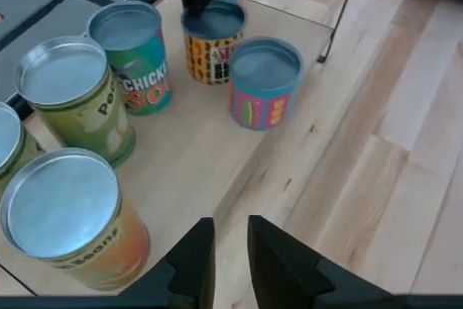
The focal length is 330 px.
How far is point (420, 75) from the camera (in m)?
0.406
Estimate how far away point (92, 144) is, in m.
0.268
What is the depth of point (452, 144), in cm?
35.5
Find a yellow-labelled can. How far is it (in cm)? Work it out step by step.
Position in the image: (212, 43)
Edge pixels: (185, 41), (242, 34)
Size in the image = √((242 − 185)² + (41 − 34)²) = 57 px
Actual size ≈ 5.5 cm
Depth = focal length × actual size / size in the image = 330 × 5.5 / 57 = 31.8 cm
